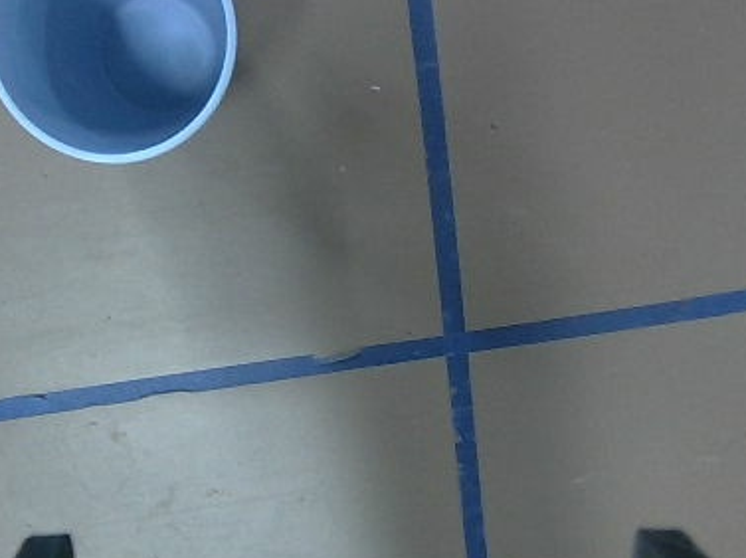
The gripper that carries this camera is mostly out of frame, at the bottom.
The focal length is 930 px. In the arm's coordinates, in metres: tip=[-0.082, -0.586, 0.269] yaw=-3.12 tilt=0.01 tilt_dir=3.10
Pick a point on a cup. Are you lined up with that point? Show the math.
Cup: at (107, 34)
Going straight down, the gripper lands at: (317, 298)
Gap right in the image ≈ -0.086 m
Gap up in the image ≈ 0.113 m
Image right, in the arm's axes = (cos(yaw), sin(yaw)) = (cos(-3.12), sin(-3.12)) = (-1.000, -0.022)
Image up, in the arm's axes = (-sin(yaw), cos(yaw)) = (0.022, -1.000)
Move = gap right * image right + gap up * image up = -0.086 * (-1.000, -0.022) + 0.113 * (0.022, -1.000) = (0.088, -0.111) m
Goal = tip + move = (-0.082, -0.586) + (0.088, -0.111) = (0.006, -0.697) m
Length of the move = sqrt(0.088^2 + (-0.111)^2) = 0.142 m
Lined up (within 0.02 m)? 0.142 >= 0.02, so no
